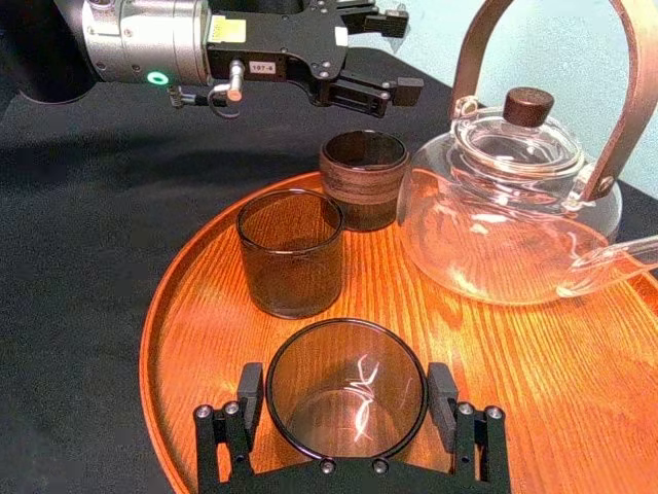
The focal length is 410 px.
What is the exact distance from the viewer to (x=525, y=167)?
9.16 inches

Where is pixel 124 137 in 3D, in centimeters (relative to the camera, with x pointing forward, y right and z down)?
(48.1, -24.7, -13.9)

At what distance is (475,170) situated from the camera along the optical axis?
0.247 metres

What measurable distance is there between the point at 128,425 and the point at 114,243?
169 mm

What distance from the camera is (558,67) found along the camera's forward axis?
44.4 cm

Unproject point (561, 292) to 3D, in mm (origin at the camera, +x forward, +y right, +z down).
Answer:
(243, 139, 24)

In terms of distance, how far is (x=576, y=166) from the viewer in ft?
0.753

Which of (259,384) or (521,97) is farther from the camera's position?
(521,97)

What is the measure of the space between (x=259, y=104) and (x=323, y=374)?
45.4cm

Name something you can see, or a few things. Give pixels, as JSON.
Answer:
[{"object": "smoky-brown glass", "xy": [346, 386]}]

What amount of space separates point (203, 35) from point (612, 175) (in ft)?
0.858

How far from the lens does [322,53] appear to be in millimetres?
279

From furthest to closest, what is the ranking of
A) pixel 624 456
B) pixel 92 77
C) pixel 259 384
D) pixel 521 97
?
1. pixel 92 77
2. pixel 521 97
3. pixel 624 456
4. pixel 259 384

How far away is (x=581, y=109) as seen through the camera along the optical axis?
1.412 ft

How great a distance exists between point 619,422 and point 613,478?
0.105ft

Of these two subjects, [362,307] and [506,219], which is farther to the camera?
[362,307]

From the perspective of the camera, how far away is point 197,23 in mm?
265

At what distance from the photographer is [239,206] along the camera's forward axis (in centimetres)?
34.0
